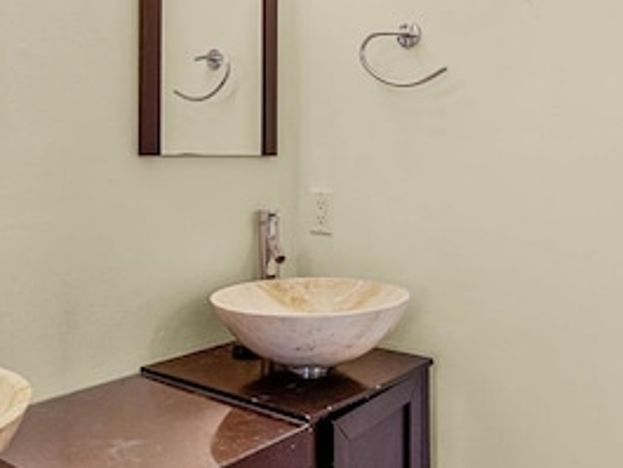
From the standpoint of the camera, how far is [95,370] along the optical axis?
1.51 m

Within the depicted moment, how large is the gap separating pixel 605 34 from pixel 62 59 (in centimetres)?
109

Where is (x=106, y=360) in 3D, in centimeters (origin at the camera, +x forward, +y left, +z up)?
(153, 42, -25)

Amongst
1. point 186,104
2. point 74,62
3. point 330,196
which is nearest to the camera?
point 74,62

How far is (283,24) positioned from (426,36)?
1.29 ft

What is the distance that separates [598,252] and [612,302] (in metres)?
0.10

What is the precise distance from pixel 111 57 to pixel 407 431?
3.31 ft

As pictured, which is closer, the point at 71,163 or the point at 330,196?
the point at 71,163

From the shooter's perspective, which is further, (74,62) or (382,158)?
(382,158)

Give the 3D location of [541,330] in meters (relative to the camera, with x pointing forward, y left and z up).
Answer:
(1.72, -0.48, -0.20)

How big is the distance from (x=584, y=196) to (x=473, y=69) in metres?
0.36

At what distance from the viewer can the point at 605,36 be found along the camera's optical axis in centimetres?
158

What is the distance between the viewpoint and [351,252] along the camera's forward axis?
1.97 metres

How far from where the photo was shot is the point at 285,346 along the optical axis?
1.46 m

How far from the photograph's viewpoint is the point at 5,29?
1290 mm

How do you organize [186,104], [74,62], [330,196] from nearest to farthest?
[74,62] → [186,104] → [330,196]

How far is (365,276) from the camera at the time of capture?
1950mm

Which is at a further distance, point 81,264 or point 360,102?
point 360,102

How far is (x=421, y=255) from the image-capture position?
1853 millimetres

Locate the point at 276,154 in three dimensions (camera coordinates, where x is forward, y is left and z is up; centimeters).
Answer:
(194, 10, 21)

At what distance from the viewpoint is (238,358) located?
170 centimetres

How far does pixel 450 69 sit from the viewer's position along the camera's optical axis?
5.81 feet

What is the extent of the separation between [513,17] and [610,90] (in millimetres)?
257
